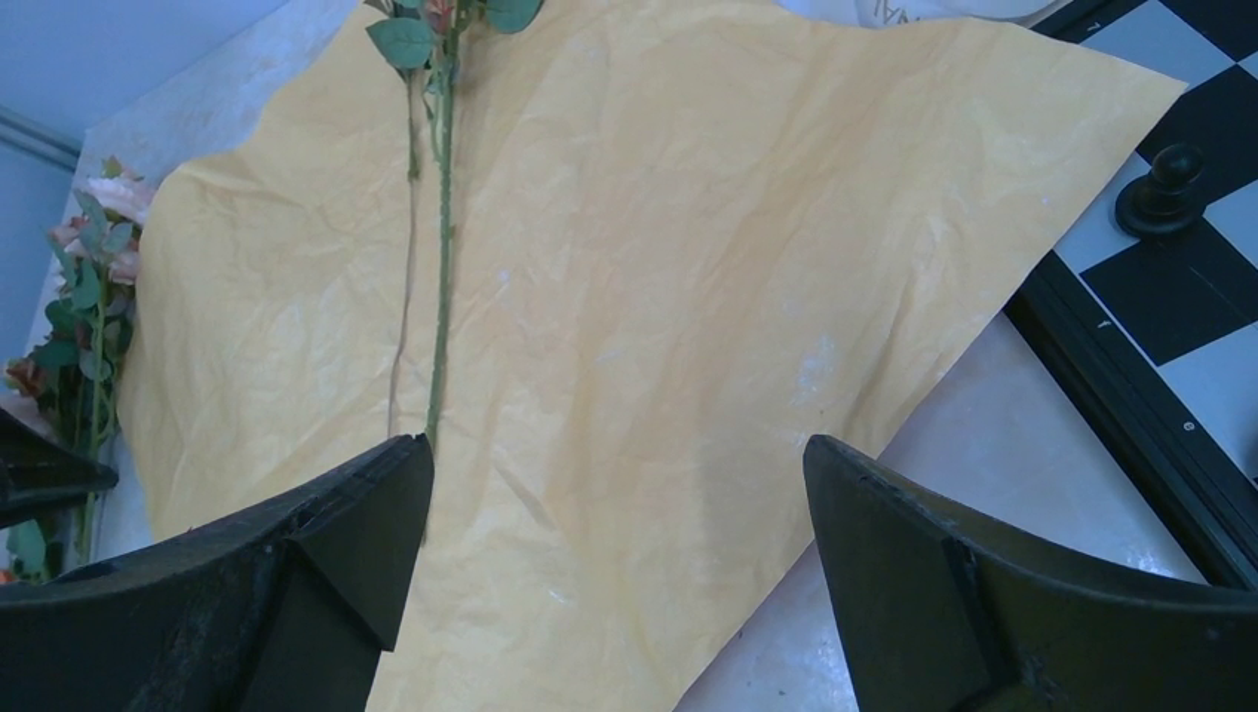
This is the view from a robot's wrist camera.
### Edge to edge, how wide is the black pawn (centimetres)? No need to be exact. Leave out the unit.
3

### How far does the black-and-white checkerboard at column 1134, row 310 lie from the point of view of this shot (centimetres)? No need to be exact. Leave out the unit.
19

